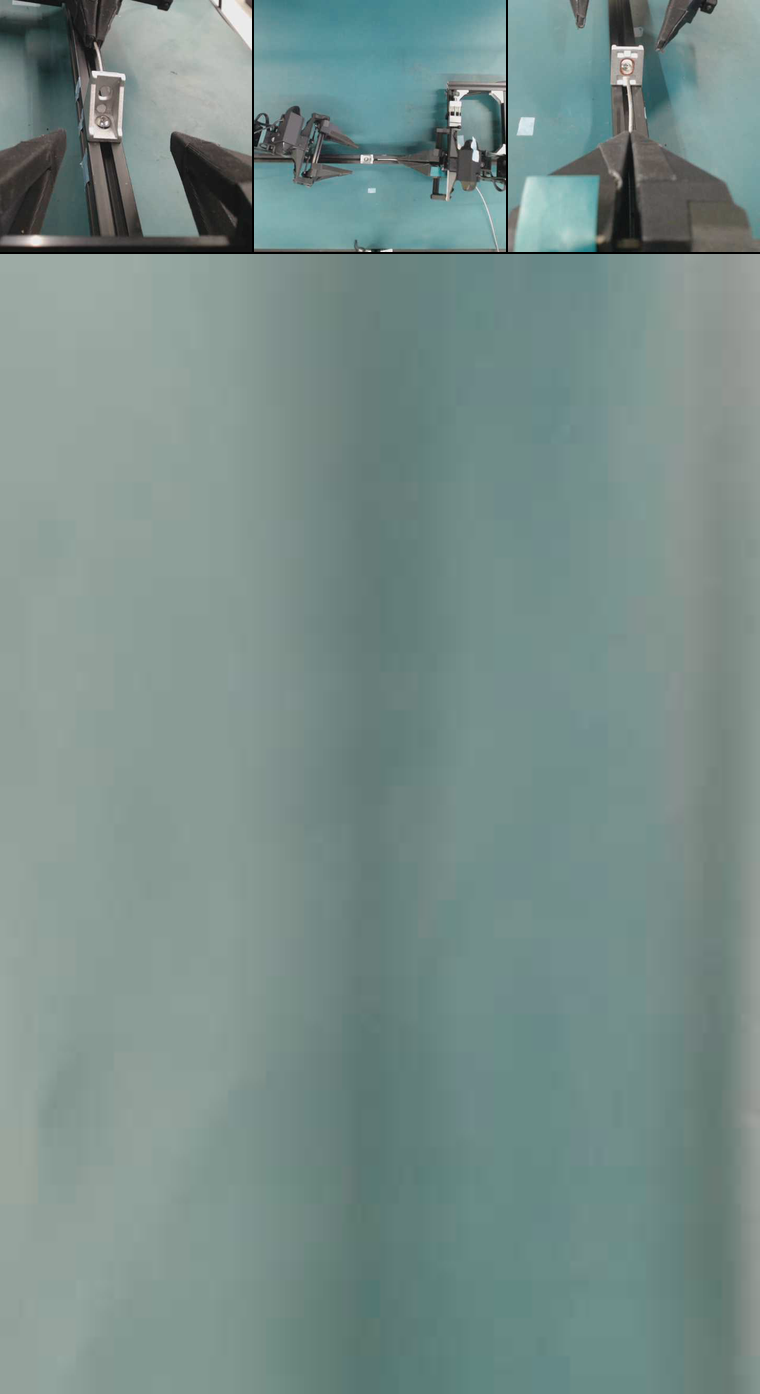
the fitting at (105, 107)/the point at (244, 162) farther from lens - The fitting at (105, 107).
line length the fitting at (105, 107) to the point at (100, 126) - 0.015 meters.
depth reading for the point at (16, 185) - 0.106 meters.
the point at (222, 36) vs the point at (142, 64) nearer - The point at (142, 64).
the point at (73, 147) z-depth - 0.221 meters.
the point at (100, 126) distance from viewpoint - 0.183 meters.
